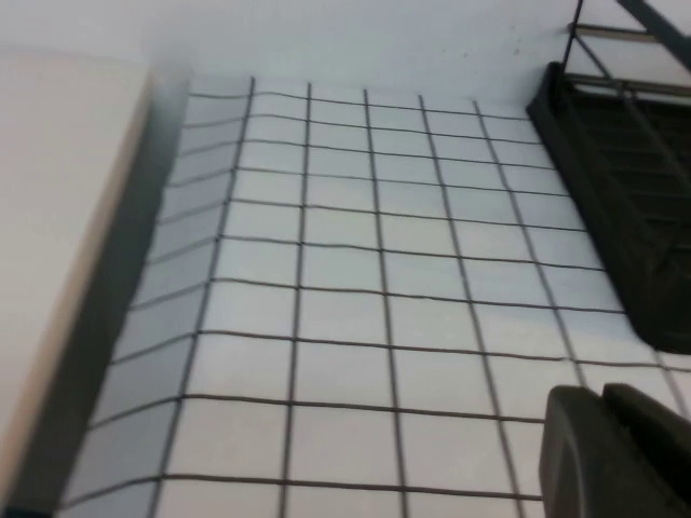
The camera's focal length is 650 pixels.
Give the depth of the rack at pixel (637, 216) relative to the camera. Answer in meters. 0.441 meters.
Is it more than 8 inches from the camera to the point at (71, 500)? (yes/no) Yes.
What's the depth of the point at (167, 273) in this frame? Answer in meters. 0.397 meters.
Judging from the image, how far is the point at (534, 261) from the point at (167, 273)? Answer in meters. 0.243 meters.
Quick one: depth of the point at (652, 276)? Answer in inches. 16.2 inches.
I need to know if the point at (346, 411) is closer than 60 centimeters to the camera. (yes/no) Yes.
